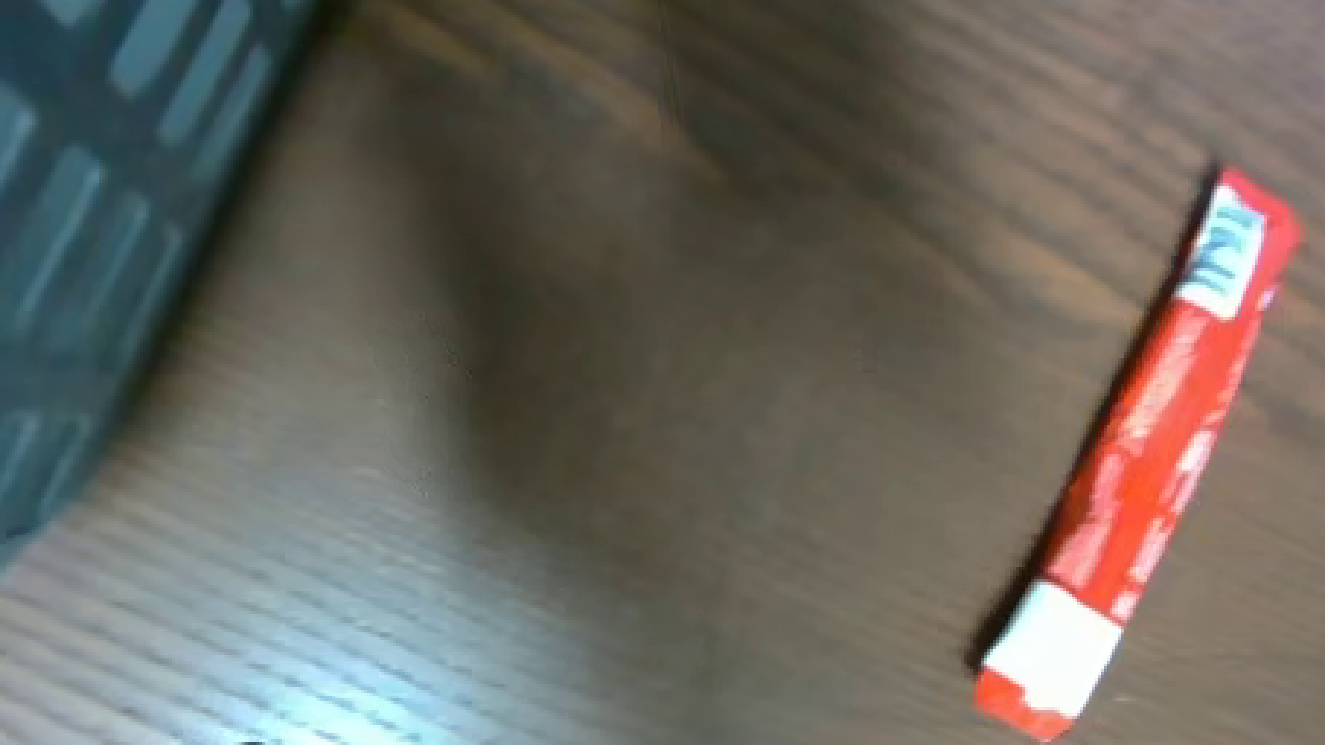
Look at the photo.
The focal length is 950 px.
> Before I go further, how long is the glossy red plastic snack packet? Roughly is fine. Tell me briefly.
The estimated length of the glossy red plastic snack packet is 16cm.
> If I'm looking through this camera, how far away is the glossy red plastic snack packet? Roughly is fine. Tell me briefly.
The camera is separated from the glossy red plastic snack packet by 24cm.
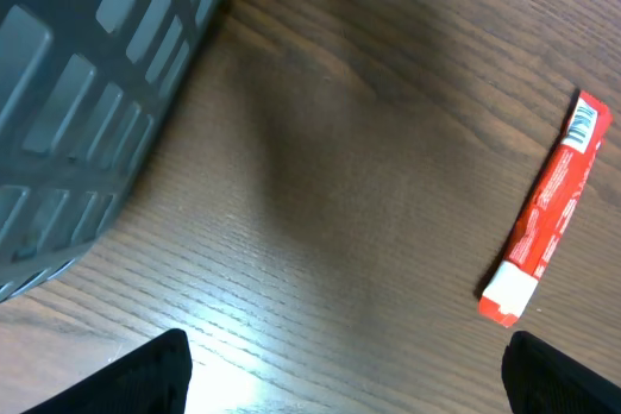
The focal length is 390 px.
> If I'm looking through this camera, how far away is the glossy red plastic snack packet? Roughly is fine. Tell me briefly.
The camera is separated from the glossy red plastic snack packet by 24cm.
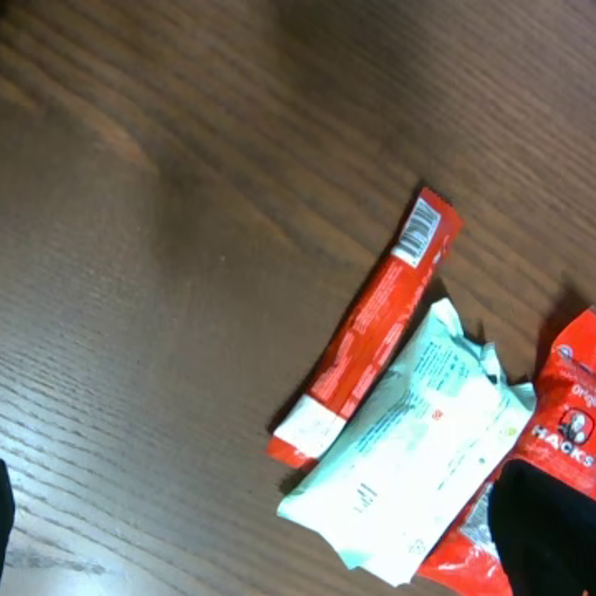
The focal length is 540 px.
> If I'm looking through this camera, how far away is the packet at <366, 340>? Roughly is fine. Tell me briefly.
The camera is separated from the packet at <366, 340> by 27cm.
